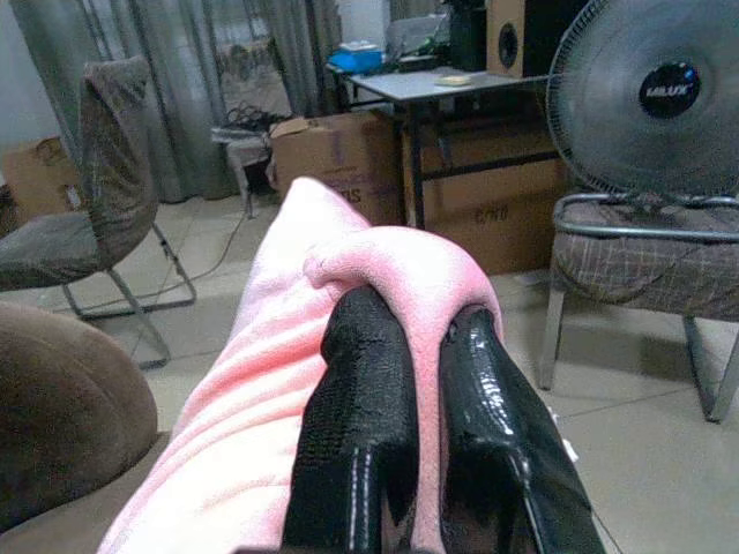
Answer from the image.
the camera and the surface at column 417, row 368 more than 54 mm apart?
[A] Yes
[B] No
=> [A] Yes
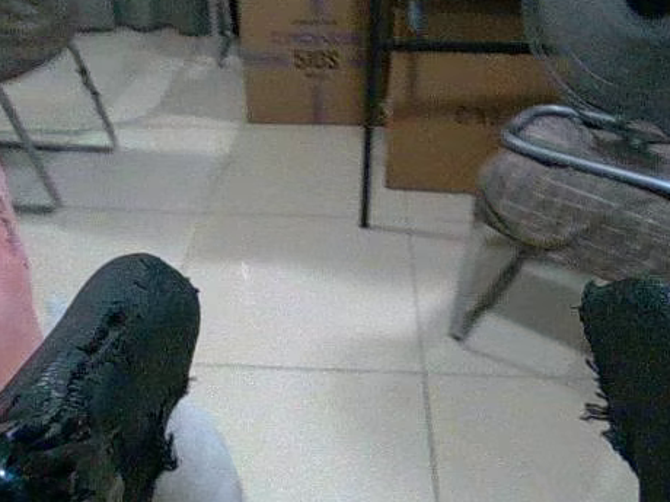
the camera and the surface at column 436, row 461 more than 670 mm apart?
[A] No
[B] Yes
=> [B] Yes
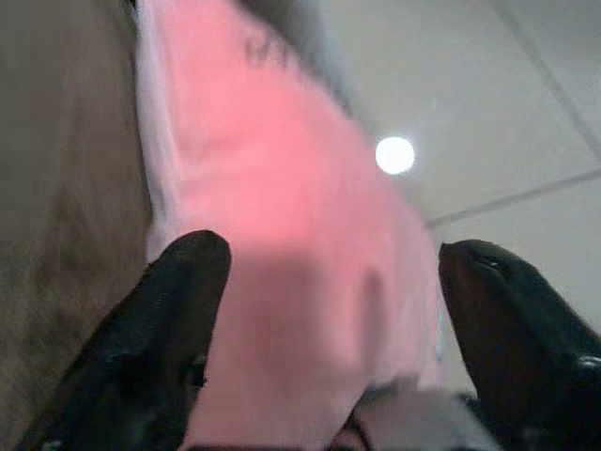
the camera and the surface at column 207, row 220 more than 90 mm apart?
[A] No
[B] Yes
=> [B] Yes
